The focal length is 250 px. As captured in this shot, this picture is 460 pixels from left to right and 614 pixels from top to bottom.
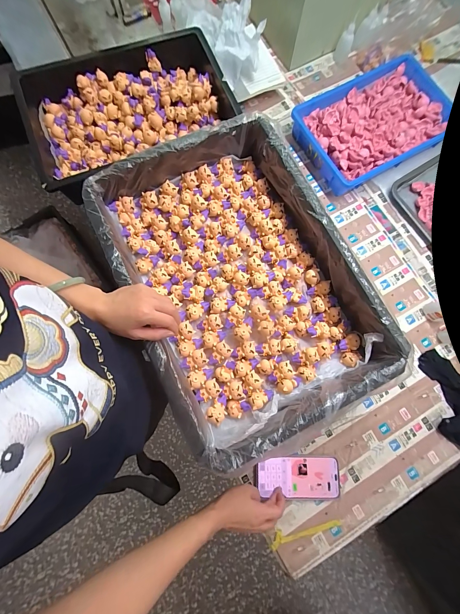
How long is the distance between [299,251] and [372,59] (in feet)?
2.250

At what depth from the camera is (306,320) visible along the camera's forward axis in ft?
1.514

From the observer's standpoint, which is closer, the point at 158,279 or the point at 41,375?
the point at 41,375

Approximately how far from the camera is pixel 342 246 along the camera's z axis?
1.331 feet

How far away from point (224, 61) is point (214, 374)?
29.30 inches

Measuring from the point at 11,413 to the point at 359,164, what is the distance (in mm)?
768

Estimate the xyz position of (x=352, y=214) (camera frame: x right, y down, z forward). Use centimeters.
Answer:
(30.9, -23.4, 62.8)

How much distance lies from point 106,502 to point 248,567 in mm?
696

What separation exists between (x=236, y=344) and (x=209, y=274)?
140 mm

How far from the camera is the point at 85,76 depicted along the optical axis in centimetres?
59.8

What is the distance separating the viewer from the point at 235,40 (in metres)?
0.587

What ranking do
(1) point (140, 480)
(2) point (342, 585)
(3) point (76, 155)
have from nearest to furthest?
(1) point (140, 480) < (3) point (76, 155) < (2) point (342, 585)

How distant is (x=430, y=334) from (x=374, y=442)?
0.273 meters

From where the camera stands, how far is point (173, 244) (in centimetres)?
47.4

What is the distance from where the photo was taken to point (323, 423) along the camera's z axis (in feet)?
1.171

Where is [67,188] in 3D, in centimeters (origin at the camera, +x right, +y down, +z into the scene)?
(-33.9, -24.7, 51.9)

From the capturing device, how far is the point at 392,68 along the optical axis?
669mm

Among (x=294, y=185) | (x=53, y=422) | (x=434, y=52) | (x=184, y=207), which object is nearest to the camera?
(x=53, y=422)

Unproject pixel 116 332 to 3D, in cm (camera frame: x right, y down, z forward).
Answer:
(-15.7, 3.5, 34.5)

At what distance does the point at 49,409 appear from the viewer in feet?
0.541

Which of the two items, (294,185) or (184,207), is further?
(184,207)

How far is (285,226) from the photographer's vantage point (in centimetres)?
49.8
